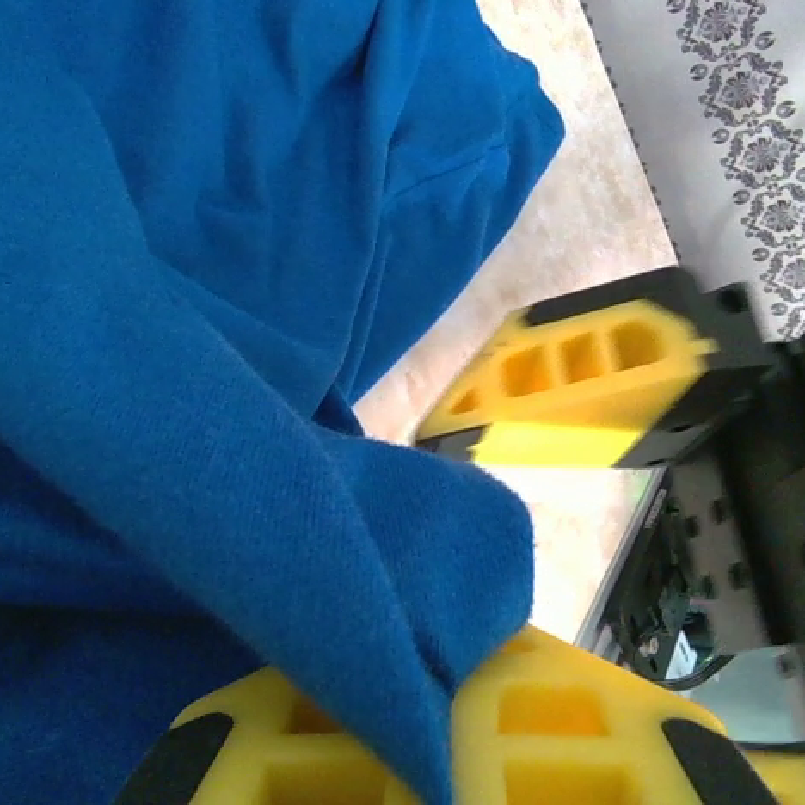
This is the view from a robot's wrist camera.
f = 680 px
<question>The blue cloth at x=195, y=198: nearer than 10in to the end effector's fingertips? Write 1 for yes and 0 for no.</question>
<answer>1</answer>
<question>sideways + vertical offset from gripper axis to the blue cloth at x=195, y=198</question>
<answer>left 3.1in, up 1.4in</answer>
